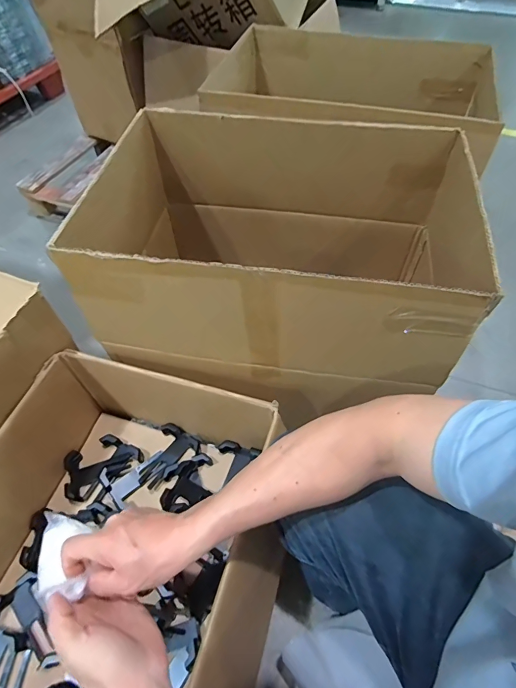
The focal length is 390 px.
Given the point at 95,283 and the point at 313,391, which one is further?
the point at 313,391

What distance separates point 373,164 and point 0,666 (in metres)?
1.01

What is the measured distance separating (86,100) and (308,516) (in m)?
1.51

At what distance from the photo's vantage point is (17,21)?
175.8cm

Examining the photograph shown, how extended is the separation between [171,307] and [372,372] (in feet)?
1.02

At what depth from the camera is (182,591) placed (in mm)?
607

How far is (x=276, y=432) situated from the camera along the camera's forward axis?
580 mm

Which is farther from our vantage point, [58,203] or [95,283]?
[58,203]

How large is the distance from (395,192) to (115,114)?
108.2 cm

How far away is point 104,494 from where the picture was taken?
697 millimetres

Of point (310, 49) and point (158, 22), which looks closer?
point (310, 49)

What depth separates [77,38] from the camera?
1219mm

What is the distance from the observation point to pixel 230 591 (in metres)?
0.46

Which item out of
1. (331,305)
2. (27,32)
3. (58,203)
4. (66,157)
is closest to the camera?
(331,305)

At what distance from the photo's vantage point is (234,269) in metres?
0.48

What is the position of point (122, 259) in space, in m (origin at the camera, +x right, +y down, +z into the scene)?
(-0.170, -0.106, 0.499)

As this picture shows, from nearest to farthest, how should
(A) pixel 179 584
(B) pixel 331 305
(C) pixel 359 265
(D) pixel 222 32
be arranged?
1. (B) pixel 331 305
2. (A) pixel 179 584
3. (C) pixel 359 265
4. (D) pixel 222 32

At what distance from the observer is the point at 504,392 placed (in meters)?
1.01

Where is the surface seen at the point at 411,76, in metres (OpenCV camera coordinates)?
(0.356, -0.622, 0.926)

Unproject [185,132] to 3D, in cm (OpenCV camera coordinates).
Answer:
(-13.4, -39.3, 74.6)

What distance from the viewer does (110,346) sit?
2.198 feet

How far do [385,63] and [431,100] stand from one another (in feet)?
0.50

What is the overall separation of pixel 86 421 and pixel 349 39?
1.01m
